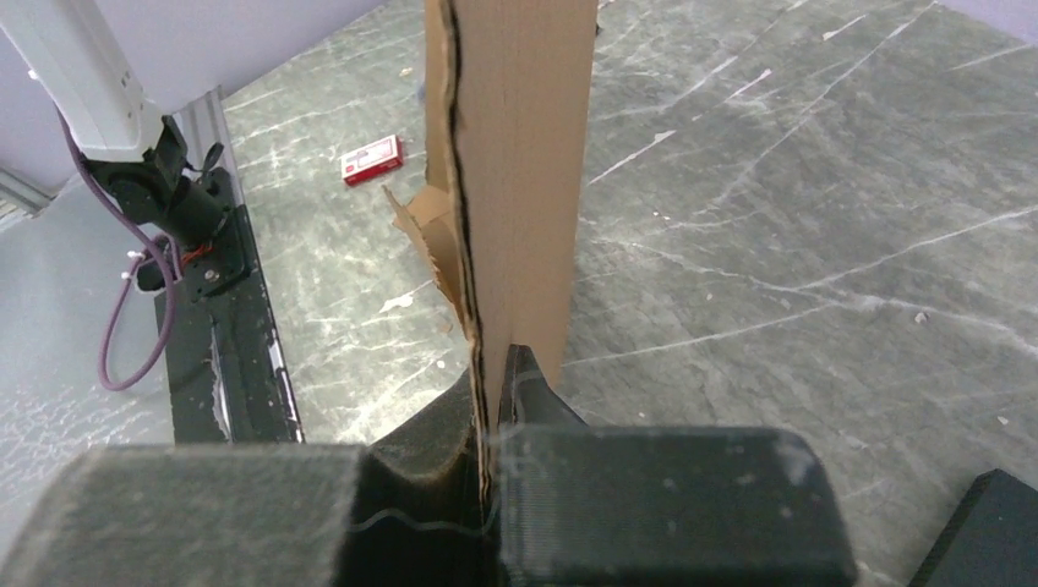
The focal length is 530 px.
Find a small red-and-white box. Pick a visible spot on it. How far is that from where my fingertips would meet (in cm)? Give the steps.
Where the fingertips would meet: pixel (508, 358), depth ~ 14.9 cm
Small red-and-white box: pixel (376, 158), depth ~ 58.8 cm
Forward = object depth - fingertip depth = 58.8 - 14.9 = 43.9 cm
Right of the fingertips ~ -16.3 cm
Down from the fingertips ~ -16.6 cm
Straight-line distance = sqrt(forward**2 + right**2 + down**2) = sqrt(43.9**2 + (-16.3)**2 + (-16.6)**2) = 49.7 cm
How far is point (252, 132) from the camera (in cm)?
70.7
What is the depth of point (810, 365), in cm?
36.9
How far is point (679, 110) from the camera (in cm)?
51.9
